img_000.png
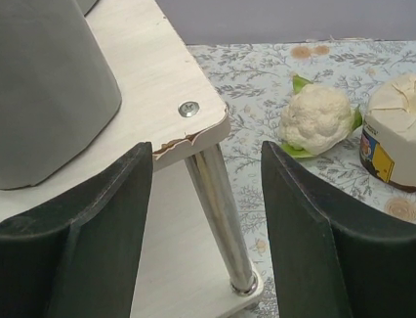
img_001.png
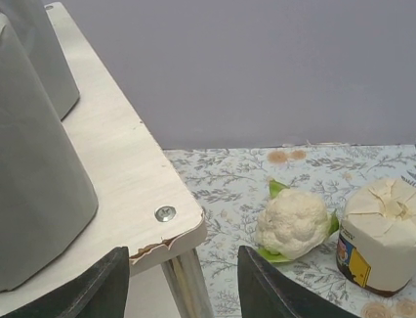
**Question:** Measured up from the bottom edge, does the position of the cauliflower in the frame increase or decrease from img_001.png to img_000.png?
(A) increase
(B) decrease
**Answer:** (A) increase

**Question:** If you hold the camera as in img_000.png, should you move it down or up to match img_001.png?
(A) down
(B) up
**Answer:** (B) up

